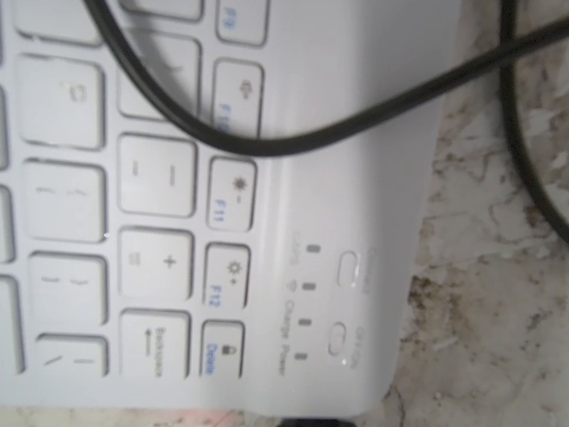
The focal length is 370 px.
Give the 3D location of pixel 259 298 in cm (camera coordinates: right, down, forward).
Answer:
(-0.5, 1.8, 8.0)

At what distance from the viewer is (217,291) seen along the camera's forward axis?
0.08m

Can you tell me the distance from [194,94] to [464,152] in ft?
0.20

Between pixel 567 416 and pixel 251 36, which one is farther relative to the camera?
pixel 567 416

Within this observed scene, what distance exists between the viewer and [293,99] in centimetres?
7.4

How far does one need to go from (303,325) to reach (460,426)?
0.06 meters

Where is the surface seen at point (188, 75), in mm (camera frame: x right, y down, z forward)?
(-18, -24, 74)

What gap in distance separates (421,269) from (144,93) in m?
0.07

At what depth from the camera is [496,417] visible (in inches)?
3.83

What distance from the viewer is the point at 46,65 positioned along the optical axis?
2.81 inches

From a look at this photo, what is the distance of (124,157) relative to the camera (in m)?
0.07

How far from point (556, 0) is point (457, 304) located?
0.07m

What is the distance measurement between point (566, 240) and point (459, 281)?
0.093 feet

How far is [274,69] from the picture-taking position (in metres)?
0.07

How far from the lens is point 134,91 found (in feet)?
0.24

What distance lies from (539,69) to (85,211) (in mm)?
101

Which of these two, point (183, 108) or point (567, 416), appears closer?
point (183, 108)

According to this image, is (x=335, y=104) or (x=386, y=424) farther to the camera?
(x=386, y=424)

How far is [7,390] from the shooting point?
0.08 metres

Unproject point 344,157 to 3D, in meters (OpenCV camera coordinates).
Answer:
(0.013, -0.011, 0.075)

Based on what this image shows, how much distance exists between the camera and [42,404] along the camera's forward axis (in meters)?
0.08
